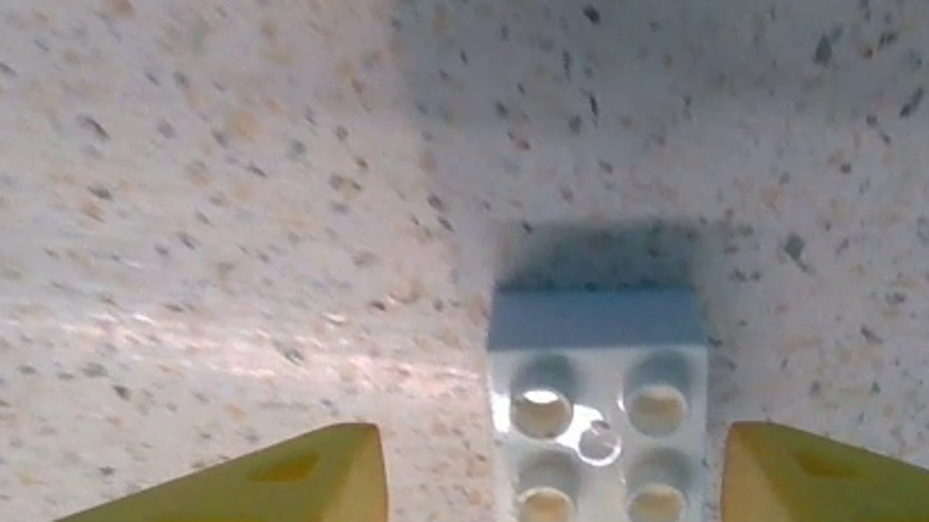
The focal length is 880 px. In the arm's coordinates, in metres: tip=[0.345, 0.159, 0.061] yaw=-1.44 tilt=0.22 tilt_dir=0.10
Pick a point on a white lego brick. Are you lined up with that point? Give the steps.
White lego brick: at (594, 370)
Where the gripper would land: (551, 331)
Gap right in the image ≈ 0.006 m
Gap up in the image ≈ -0.005 m
Image right, in the arm's axes = (cos(yaw), sin(yaw)) = (cos(-1.44), sin(-1.44)) = (0.130, -0.991)
Image up, in the arm's axes = (-sin(yaw), cos(yaw)) = (0.991, 0.130)
Move = gap right * image right + gap up * image up = 0.006 * (0.130, -0.991) + (-0.005) * (0.991, 0.130) = (-0.004, -0.007) m
New position = tip + move = (0.345, 0.159) + (-0.004, -0.007) = (0.341, 0.152) m
Length of the move = sqrt((-0.004)^2 + (-0.007)^2) = 0.008 m
Lined up (within 0.02 m)? 0.008 < 0.02, so yes
